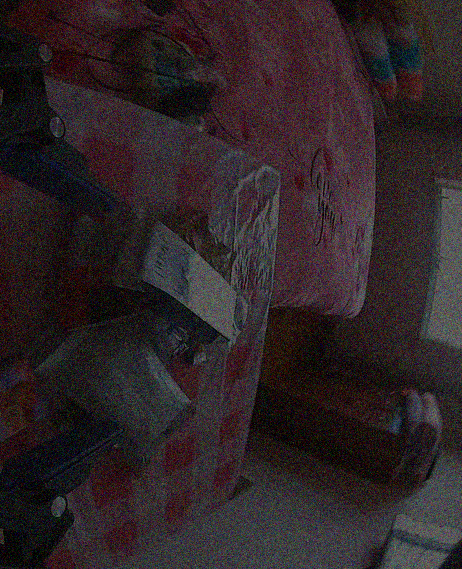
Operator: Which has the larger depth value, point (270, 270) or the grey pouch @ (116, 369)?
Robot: I think point (270, 270).
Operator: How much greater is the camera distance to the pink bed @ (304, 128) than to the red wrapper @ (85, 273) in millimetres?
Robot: I'd say 519 millimetres.
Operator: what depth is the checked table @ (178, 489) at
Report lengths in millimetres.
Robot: About 362 millimetres from the camera.
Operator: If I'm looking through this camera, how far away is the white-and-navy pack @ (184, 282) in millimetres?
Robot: It's about 232 millimetres away.
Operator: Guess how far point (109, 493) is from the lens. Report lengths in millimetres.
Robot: 263 millimetres from the camera.
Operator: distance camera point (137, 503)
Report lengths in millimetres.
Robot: 298 millimetres.
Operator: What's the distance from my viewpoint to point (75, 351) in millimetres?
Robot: Depth: 200 millimetres.
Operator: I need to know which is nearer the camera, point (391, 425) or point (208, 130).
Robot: Closer: point (208, 130)
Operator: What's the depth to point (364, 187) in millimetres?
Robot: Somewhere near 1318 millimetres.
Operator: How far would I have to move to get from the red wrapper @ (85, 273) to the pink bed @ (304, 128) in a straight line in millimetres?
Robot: Straight line: 741 millimetres.
